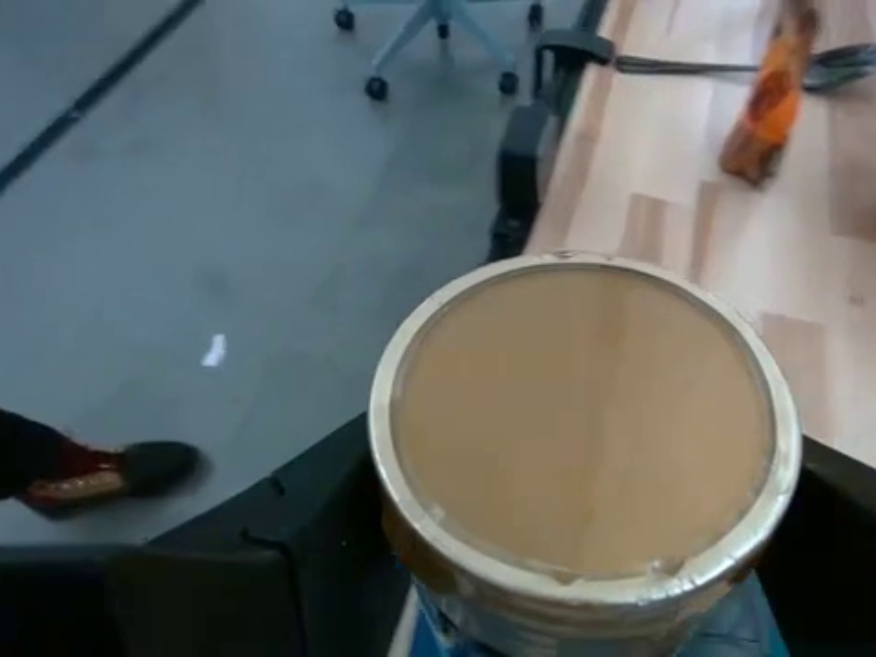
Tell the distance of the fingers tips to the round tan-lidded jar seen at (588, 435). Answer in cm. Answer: It measures 2.9 cm.
